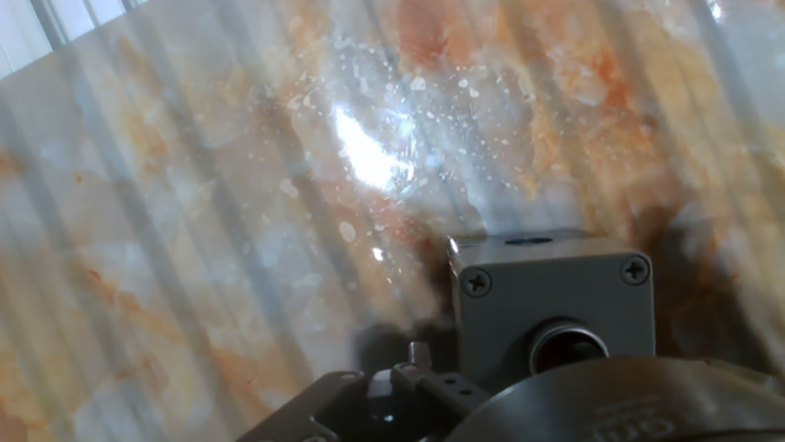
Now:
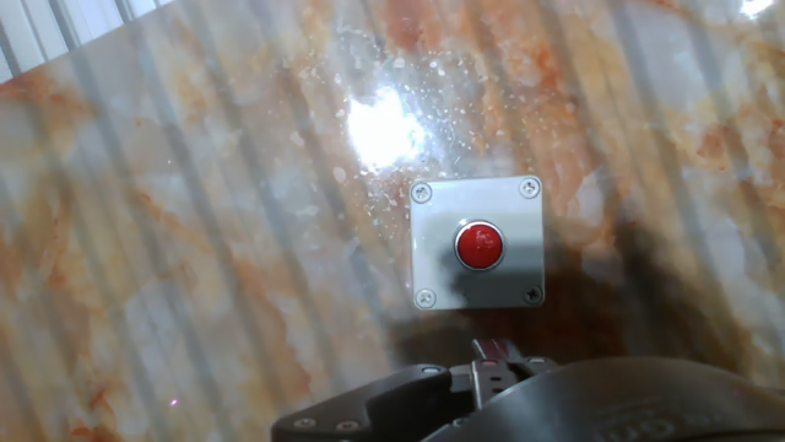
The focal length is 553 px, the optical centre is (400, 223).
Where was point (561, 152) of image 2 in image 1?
[637, 189]
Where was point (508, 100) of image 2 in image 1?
[564, 124]
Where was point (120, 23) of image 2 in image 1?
[50, 49]
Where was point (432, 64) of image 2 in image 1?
[462, 83]
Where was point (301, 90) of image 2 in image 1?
[291, 124]
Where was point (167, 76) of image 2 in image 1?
[114, 115]
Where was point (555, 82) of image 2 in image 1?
[624, 99]
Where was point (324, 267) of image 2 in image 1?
[333, 353]
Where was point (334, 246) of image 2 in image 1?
[344, 325]
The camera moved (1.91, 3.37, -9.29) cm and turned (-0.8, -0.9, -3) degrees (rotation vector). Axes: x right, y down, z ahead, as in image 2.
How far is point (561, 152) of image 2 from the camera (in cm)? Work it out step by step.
In image 1: (637, 189)
Lens distortion: small
Corrected for the turn = (637, 189) rotated by (0.8, 0.9, 3) degrees = (649, 194)
Shift in x = 649 - 561 = 88 px
Pixels from centre = 649 - 400 = 249 px
Depth = (focal length × move right - pixels from centre × move ahead) / shift = (553 × 1.91 - 249 × (-9.29)) / 88 = (1056.23 - (-2313.21)) / 88 = 3369.44 / 88 = 38.3 cm
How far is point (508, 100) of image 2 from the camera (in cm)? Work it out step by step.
In image 1: (564, 124)
Lens distortion: small
Corrected for the turn = (564, 124) rotated by (0.8, 0.9, 3) degrees = (579, 125)
Shift in x = 579 - 508 = 71 px
Pixels from centre = 579 - 400 = 179 px
Depth = (focal length × move right - pixels from centre × move ahead) / shift = (553 × 1.91 - 179 × (-9.29)) / 71 = (1056.23 - (-1662.91)) / 71 = 2719.14 / 71 = 38.3 cm
